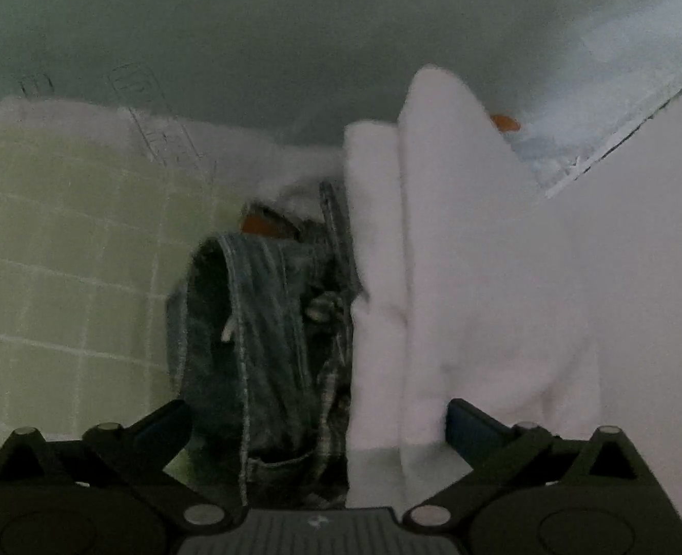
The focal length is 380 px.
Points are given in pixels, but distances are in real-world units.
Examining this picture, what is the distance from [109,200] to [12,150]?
0.312ft

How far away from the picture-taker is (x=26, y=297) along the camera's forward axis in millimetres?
160

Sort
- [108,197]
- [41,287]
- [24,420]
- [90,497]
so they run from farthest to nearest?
[108,197]
[41,287]
[24,420]
[90,497]

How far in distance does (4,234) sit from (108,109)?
0.553 feet

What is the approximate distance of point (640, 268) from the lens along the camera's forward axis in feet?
0.959

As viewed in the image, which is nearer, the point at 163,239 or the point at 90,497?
the point at 90,497

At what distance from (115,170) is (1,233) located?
10.8cm

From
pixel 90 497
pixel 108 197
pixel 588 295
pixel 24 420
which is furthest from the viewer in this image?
pixel 588 295

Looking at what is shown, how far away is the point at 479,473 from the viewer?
0.069 metres

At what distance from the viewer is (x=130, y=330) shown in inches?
7.77

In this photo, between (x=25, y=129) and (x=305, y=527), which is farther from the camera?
(x=25, y=129)

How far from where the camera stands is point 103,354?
178 millimetres

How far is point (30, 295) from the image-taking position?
0.533 feet

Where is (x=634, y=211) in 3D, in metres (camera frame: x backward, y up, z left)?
(-0.305, 0.072, -0.307)

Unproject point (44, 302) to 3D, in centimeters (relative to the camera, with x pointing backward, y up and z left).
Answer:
(-16.7, -1.2, 16.7)

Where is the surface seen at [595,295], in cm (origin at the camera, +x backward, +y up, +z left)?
(-32.6, -1.4, -26.1)

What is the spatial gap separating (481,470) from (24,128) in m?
0.348

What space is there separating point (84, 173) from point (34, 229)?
6.8 centimetres

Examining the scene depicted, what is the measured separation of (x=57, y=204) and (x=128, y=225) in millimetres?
56

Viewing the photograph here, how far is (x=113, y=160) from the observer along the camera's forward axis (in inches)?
10.00

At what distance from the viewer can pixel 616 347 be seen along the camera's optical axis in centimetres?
29.6

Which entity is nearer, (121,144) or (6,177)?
(6,177)

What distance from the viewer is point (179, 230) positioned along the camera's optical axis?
263 millimetres
